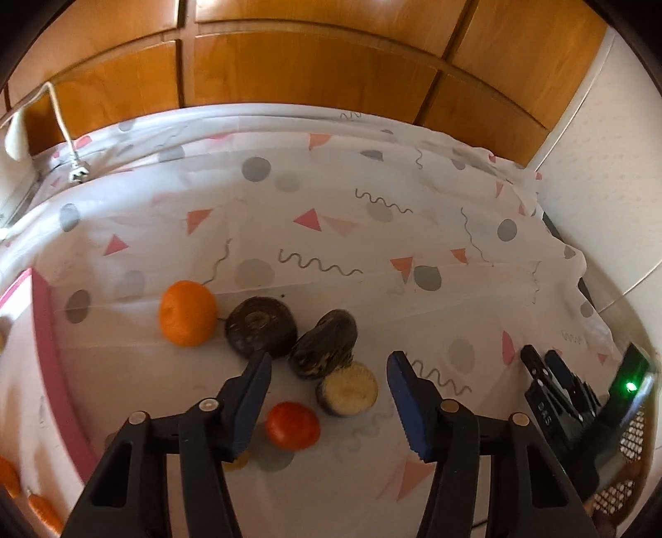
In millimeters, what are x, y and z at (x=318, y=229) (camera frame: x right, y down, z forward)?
(-9, -52, 223)

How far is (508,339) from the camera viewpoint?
8.24 inches

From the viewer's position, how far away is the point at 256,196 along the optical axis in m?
0.226

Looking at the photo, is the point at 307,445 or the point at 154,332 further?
the point at 154,332

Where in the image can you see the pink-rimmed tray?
(54, 373)

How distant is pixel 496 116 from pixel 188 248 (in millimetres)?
574

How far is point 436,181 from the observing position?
291mm

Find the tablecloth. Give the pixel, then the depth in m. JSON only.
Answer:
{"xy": [332, 231], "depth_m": 0.225}

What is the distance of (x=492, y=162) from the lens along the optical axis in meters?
0.366

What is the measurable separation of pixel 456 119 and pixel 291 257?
0.427 m

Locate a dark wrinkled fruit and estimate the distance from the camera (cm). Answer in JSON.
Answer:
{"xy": [324, 345], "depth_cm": 13.3}

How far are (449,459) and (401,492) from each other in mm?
114

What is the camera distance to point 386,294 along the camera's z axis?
20.2 centimetres

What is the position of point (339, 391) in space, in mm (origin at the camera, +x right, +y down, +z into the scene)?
(6, 58, 134)

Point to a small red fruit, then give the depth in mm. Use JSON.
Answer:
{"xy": [292, 425], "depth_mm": 120}

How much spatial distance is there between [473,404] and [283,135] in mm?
316

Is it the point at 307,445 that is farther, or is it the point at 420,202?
the point at 420,202

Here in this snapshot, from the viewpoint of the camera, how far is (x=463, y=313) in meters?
0.210

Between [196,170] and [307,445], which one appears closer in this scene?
[307,445]

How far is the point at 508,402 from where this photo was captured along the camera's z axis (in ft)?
0.569

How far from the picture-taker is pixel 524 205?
342 millimetres
